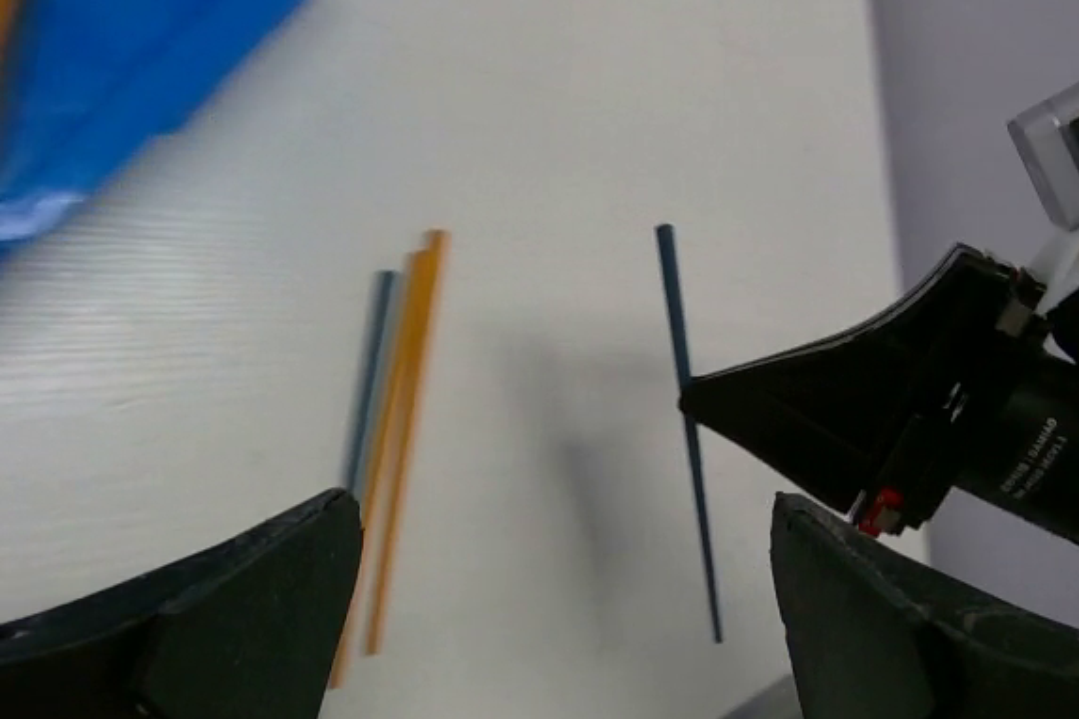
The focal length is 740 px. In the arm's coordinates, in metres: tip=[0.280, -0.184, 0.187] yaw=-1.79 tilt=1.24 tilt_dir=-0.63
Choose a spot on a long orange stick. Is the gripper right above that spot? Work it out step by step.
Long orange stick: at (424, 281)
Where the gripper would land: (209, 523)
Offset right in the picture ≈ 0.081 m
Offset up in the picture ≈ 0.111 m
Picture right, in the arm's axes = (cos(yaw), sin(yaw)) = (cos(-1.79), sin(-1.79)) = (-0.217, -0.976)
Picture up, in the arm's axes = (-sin(yaw), cos(yaw)) = (0.976, -0.217)
Move = offset right × picture right + offset up × picture up = 0.081 × (-0.217, -0.976) + 0.111 × (0.976, -0.217) = (0.091, -0.103) m
New position = tip + move = (0.280, -0.184) + (0.091, -0.103) = (0.371, -0.287) m
Distance to move = √(0.091² + (-0.103)²) = 0.137 m
Lined up (within 0.02 m)? 0.137 ≥ 0.02, so no
